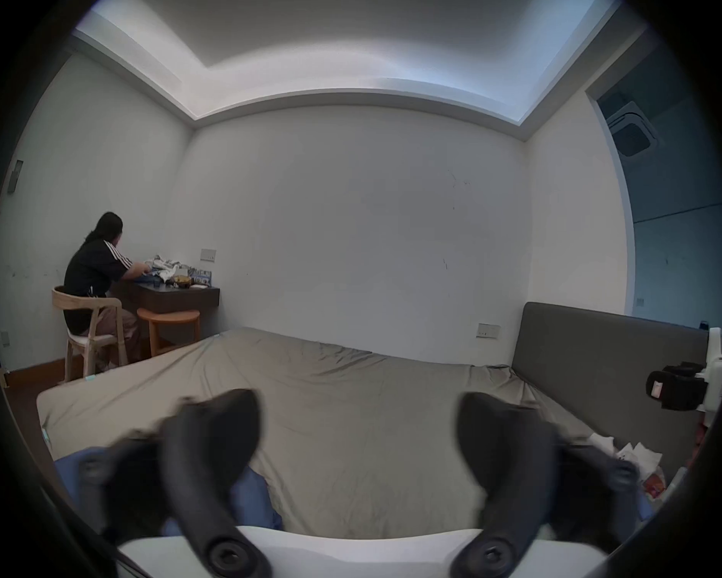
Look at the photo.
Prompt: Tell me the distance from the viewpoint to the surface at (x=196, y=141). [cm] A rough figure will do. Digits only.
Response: 148

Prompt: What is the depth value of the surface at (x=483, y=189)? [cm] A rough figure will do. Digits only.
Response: 129

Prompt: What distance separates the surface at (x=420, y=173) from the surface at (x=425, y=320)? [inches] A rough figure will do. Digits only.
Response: 39

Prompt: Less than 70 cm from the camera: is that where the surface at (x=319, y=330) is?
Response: no

